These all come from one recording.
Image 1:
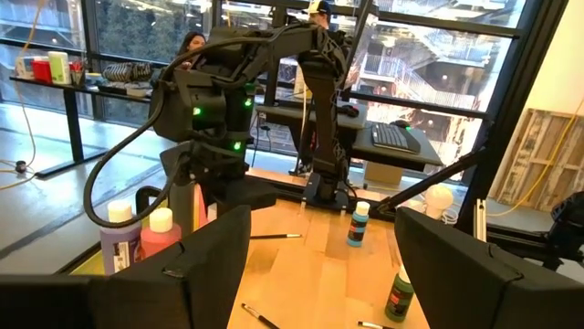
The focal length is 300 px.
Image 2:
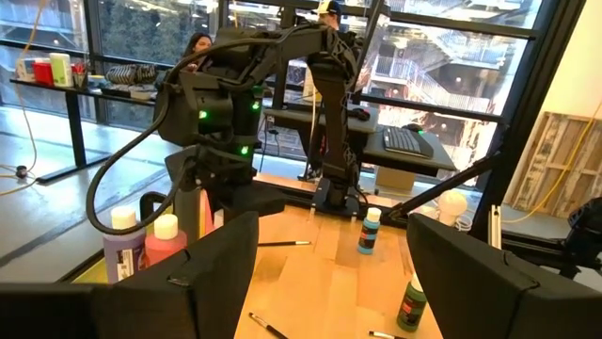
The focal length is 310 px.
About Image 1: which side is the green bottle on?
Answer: right
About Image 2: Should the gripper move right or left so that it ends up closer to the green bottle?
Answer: right
